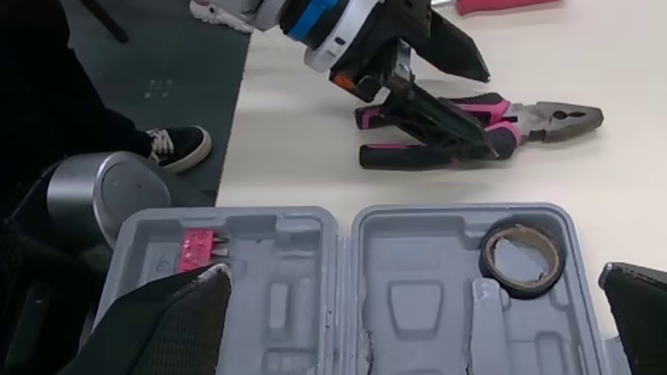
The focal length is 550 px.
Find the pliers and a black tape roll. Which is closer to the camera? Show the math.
Pliers: pixel (512, 124), depth ≈ 34.3 cm
Black tape roll: pixel (509, 227), depth ≈ 30.3 cm
Compare the depths: 30.3 < 34.3
Closer: black tape roll
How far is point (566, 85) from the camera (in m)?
0.379
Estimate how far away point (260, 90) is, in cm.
38.6
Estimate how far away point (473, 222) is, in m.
0.304
